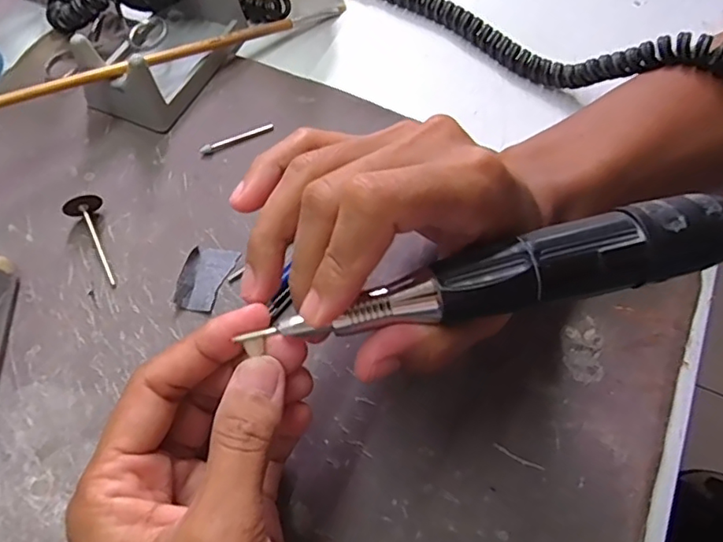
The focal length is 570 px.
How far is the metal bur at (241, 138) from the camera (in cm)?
31.1
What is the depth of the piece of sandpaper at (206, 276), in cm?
27.0
